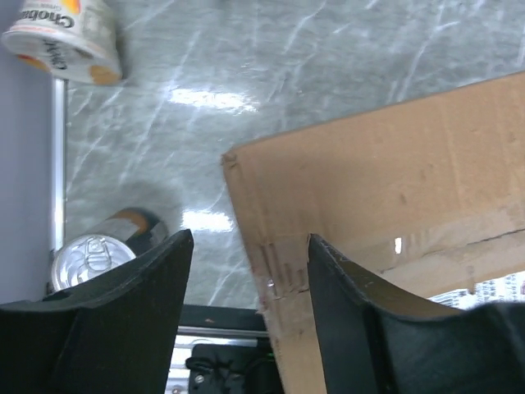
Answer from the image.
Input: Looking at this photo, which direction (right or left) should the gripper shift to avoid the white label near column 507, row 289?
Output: left
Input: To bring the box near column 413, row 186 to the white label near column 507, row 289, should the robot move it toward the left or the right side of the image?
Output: right
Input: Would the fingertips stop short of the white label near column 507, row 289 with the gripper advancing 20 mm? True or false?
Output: false
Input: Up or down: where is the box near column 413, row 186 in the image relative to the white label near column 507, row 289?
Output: up
